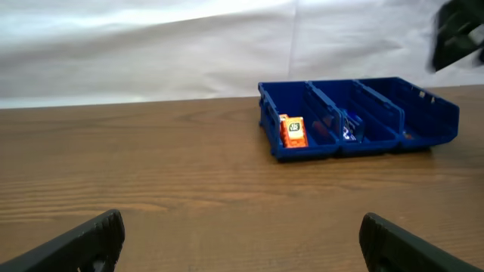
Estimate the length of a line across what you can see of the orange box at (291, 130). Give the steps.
True size ≈ 4.0 cm
Endpoints: (280, 131), (304, 130)
Apparent size = √((304 - 280)² + (131 - 130)²) = 24 px
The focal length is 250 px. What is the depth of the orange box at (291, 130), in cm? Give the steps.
Distance = focal length · true size / apparent size = 250 · 4.0 / 24 = 41.7 cm
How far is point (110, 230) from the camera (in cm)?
9.2
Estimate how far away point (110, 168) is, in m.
0.387
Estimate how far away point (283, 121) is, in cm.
40.4
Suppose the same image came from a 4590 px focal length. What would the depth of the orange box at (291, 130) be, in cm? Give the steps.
Distance = focal length · true size / apparent size = 4590 · 4.0 / 24 = 765.0 cm
